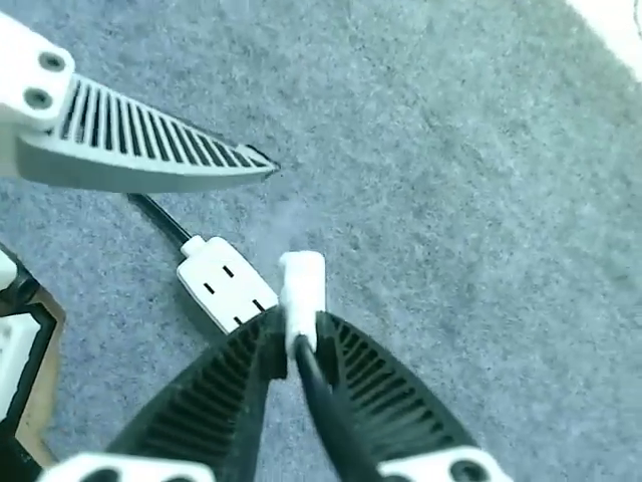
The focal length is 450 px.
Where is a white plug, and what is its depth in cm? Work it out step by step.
Position in the image: (219, 278)
Edge pixels: (197, 302), (245, 260)
Apparent span = √((245 - 197)² + (302 - 260)²) = 64 px
Physical span ≈ 3.0 cm
Depth = focal length × physical span / apparent span = 450 × 3.0 / 64 = 21.1 cm
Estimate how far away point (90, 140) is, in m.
0.11
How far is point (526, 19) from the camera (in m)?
0.26
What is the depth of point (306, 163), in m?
0.24
